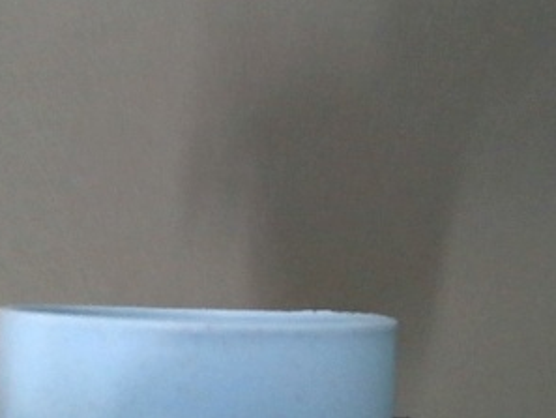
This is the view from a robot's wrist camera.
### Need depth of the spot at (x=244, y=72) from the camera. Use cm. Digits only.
27.6

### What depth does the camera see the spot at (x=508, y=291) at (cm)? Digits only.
29.1

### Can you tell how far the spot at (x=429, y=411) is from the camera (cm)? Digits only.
28.9

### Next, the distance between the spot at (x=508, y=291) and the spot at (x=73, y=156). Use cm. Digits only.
17.7

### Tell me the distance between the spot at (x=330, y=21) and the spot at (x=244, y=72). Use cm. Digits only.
3.8

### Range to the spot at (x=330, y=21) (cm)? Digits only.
27.9

